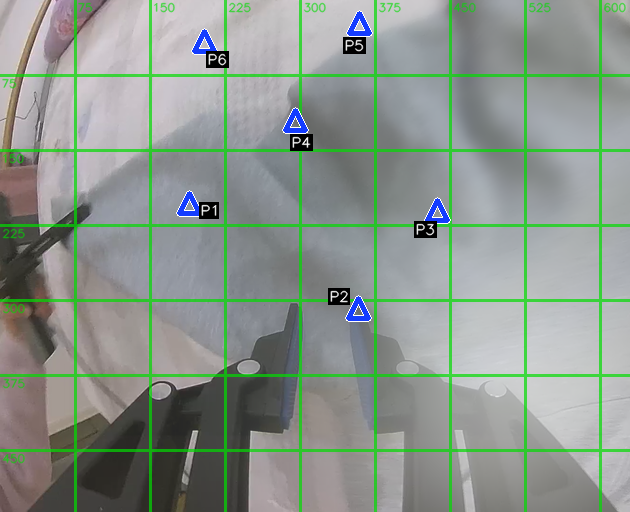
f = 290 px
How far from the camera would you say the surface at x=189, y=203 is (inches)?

6.6 inches

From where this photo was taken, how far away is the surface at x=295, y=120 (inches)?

5.2 inches

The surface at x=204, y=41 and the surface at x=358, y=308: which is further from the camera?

the surface at x=204, y=41

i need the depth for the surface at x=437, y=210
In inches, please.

4.2 inches

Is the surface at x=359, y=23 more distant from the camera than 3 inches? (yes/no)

yes

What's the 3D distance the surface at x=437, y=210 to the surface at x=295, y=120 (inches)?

3.1 inches

